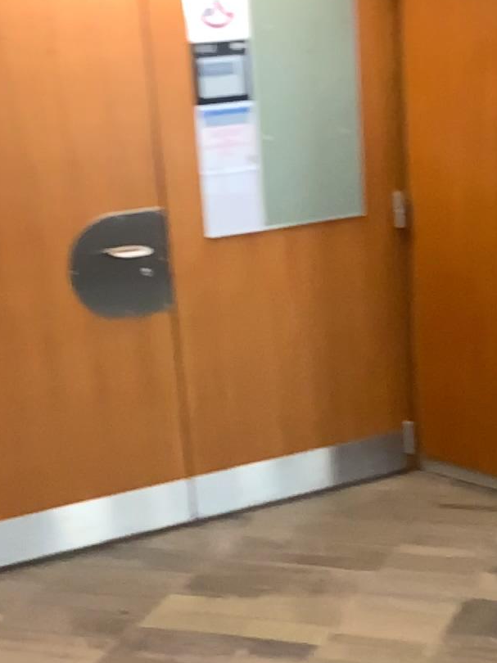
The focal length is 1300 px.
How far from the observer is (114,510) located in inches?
180

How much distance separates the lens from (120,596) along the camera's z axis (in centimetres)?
406

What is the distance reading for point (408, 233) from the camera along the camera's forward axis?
4846 millimetres

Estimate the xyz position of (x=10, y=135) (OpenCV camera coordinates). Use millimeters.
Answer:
(-760, -620, 4194)

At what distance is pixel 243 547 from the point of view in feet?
14.5

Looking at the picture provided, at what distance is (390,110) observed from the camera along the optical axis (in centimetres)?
482

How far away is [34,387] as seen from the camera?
14.3 feet

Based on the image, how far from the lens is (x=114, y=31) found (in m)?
4.30

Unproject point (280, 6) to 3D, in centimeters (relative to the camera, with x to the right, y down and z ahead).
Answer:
(11, -111, 456)

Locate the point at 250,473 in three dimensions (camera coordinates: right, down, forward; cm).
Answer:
(0, 53, 480)

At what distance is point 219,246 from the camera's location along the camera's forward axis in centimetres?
459

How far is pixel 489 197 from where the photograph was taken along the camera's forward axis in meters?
4.48
